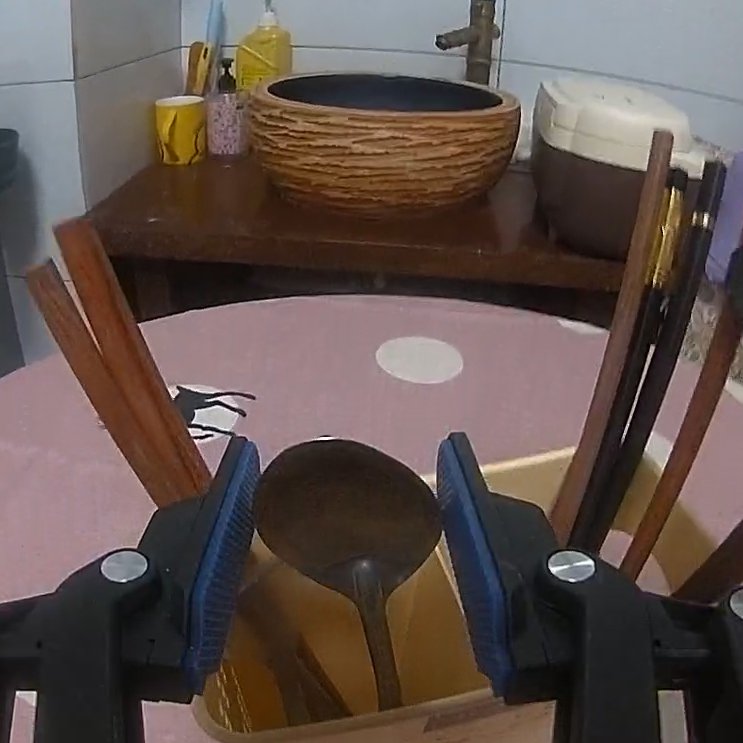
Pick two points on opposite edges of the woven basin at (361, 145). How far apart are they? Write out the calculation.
Real size ≈ 33.7 cm
Edge pixels: (252, 138), (512, 153)
Apparent size = √((512 - 252)² + (153 - 138)²) = 260 px
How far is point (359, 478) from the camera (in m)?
0.109
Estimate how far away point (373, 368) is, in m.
0.484
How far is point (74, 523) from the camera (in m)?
0.322
